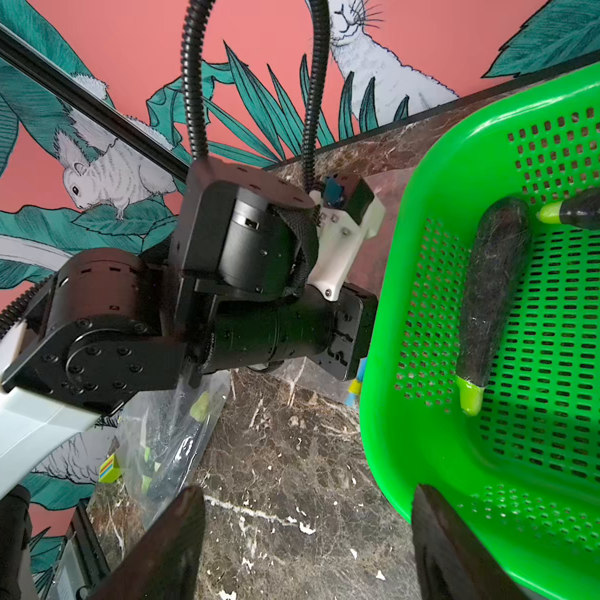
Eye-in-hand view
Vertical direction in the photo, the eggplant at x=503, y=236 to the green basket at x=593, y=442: down.
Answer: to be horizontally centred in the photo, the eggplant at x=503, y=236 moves left.
